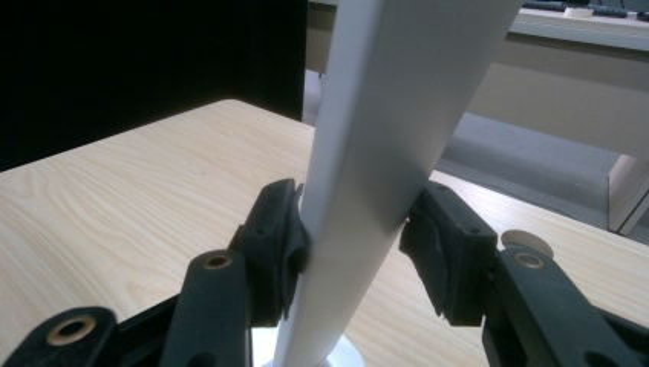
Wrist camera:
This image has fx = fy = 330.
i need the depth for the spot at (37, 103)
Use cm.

Somewhere near 84.8 cm.

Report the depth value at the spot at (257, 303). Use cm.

Close to 7.3 cm.

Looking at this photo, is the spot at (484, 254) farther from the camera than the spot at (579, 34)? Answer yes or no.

no

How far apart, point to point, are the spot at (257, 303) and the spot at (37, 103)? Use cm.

My estimate is 108.4 cm.

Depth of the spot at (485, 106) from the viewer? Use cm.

144.4 cm or so.

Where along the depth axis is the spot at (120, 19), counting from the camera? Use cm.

Estimated at 96.7 cm.

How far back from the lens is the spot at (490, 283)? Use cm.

Its depth is about 7.2 cm.

